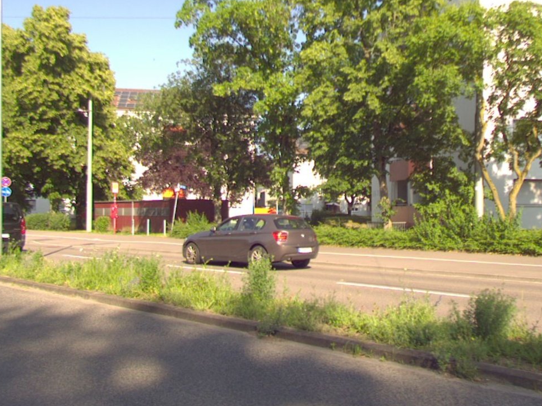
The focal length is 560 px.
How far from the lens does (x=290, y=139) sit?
24.6 metres

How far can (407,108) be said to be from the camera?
70.3ft

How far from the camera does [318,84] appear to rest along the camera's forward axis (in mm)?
21583

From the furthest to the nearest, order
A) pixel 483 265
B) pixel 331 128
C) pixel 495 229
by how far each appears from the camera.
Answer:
pixel 331 128
pixel 495 229
pixel 483 265

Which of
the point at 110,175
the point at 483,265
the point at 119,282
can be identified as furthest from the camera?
the point at 110,175

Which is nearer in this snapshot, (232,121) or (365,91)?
(365,91)

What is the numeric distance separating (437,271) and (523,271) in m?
2.03

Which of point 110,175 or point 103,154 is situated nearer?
point 103,154

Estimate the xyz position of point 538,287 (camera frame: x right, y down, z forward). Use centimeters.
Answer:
(541, 165, 1104)

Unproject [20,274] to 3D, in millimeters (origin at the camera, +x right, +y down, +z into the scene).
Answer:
(-5057, 1413, 11658)

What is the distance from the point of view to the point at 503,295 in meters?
9.67

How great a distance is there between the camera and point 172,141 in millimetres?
30921

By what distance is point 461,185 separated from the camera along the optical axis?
66.3 ft

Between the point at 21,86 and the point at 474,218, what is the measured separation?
34544 mm

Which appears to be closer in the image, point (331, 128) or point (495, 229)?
point (495, 229)

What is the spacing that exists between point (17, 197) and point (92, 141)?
335 inches

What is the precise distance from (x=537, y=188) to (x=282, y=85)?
12.8 meters

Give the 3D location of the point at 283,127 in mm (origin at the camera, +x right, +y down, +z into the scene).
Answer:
(626, -3296, 25078)

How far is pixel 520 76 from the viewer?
54.2 feet

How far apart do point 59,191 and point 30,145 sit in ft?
15.1

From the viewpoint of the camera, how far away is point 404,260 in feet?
55.1

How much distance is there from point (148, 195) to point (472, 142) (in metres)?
46.1

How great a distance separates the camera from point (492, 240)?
17.6 metres
